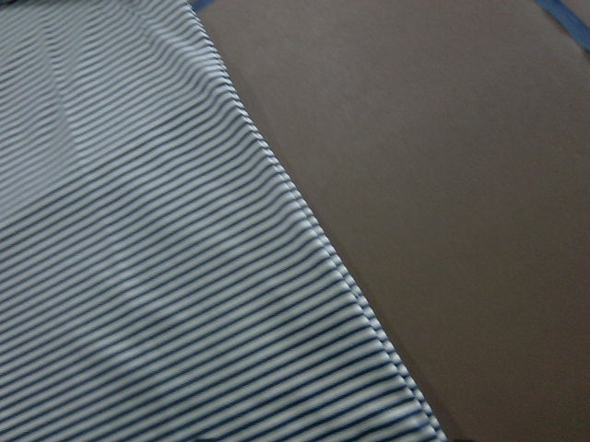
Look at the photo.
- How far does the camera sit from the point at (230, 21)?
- The point at (230, 21) sits about 0.281 meters away.
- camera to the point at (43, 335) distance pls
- That's 0.241 meters.
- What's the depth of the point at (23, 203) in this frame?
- The camera is 0.268 meters from the point at (23, 203).
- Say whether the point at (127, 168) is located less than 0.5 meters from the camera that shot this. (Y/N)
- Y
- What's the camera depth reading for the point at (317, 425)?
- The point at (317, 425) sits about 0.198 meters away.
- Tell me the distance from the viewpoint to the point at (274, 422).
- The camera is 0.203 meters from the point at (274, 422).
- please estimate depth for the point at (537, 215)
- 0.208 meters or so.
